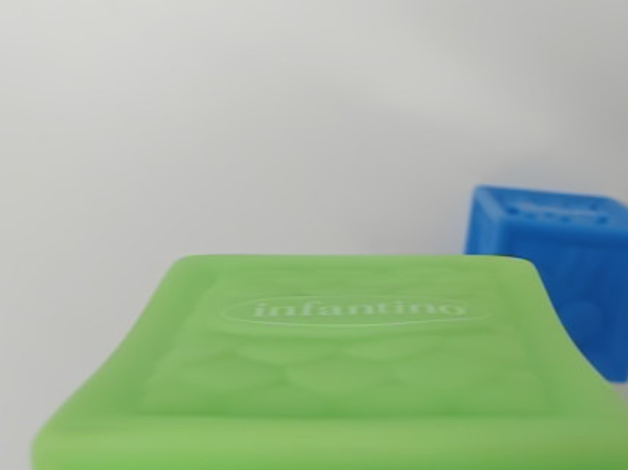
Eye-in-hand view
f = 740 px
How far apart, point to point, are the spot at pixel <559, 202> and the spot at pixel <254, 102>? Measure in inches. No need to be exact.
Approximately 5 inches
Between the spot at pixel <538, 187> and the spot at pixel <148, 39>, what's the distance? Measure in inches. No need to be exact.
Approximately 6 inches
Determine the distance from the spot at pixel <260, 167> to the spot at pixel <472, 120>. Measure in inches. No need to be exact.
Approximately 3 inches
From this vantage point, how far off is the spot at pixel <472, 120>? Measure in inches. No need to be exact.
Approximately 11 inches
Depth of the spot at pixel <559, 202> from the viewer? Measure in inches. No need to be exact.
Approximately 11 inches
